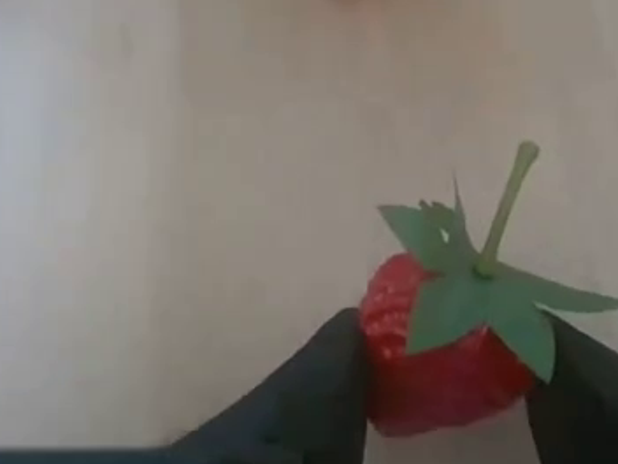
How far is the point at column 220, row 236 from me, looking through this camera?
About 13.2 cm
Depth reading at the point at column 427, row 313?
About 8.9 cm
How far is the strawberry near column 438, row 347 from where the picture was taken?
About 8.7 cm
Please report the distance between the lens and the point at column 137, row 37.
About 15.6 cm
